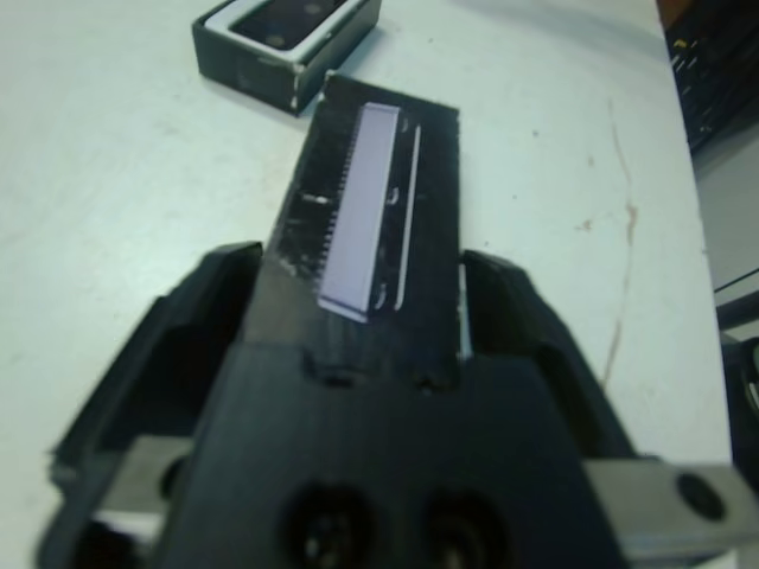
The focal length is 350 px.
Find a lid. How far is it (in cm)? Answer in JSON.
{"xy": [367, 224], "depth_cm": 10.5}
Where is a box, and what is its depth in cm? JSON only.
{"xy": [280, 44], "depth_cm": 14.9}
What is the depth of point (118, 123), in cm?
13.8
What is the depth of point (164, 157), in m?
0.134
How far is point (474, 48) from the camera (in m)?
0.223
